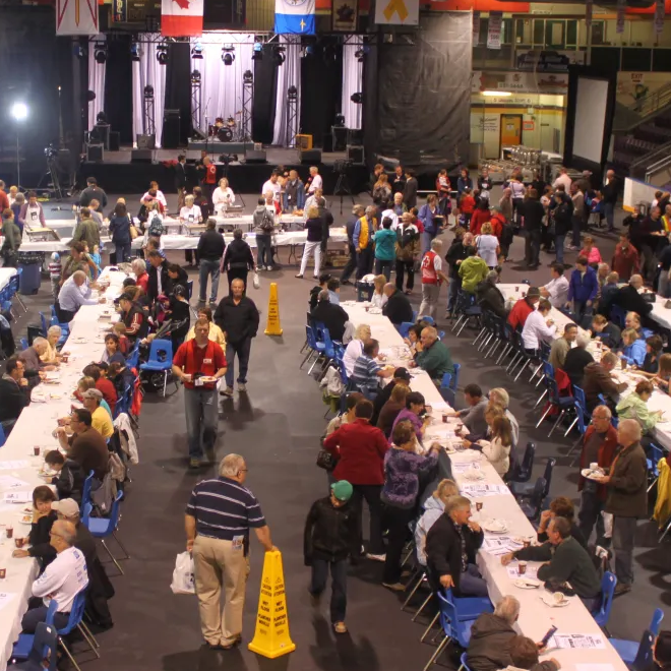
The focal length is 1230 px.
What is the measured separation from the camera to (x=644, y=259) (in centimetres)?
2062

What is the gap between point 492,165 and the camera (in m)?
33.1

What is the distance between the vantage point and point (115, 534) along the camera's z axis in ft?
34.2

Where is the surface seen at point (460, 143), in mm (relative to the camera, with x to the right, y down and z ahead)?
(3196, -4926, 31808)

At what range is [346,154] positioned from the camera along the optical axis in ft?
106

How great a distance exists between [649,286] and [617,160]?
13.6 meters

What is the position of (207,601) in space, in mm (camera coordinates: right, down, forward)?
(-881, 1834, 8477)

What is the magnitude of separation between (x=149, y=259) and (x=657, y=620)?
909 cm

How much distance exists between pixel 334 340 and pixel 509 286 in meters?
3.62

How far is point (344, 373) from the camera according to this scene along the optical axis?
12913 mm

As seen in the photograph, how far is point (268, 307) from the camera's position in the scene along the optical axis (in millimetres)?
17507

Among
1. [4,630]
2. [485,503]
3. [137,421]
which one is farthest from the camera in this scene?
[137,421]

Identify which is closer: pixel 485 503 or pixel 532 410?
pixel 485 503

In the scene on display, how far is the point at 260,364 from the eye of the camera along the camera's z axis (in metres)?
15.4

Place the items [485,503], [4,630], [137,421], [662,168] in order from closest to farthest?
1. [4,630]
2. [485,503]
3. [137,421]
4. [662,168]

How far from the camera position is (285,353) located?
16.0 metres

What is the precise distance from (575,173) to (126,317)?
64.2ft

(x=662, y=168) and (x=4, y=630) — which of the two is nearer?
(x=4, y=630)

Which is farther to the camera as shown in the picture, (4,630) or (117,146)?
(117,146)

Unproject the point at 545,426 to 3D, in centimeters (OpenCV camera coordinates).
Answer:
(228, 99, 1352)

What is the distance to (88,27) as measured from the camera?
16033mm

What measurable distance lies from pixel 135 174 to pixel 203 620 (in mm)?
22443

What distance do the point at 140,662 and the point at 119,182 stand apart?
22685mm
